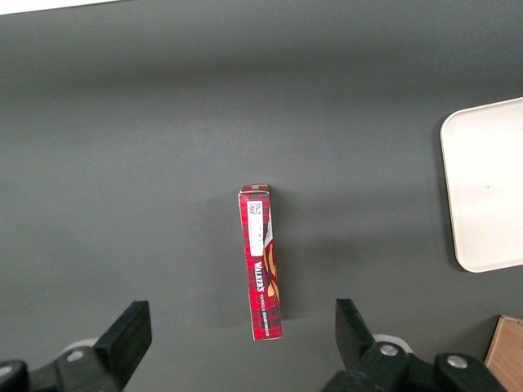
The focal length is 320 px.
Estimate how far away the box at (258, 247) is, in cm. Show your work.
Actual size ≈ 22.6 cm
Endpoints: (252, 184), (268, 339)
Apparent size = √((268 − 252)² + (339 − 184)²) = 156 px
Distance = focal length × actual size ÷ apparent size = 320 × 22.6 ÷ 156 = 46.4 cm
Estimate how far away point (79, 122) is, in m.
0.51
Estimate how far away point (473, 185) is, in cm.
50.8
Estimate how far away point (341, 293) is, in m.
0.54
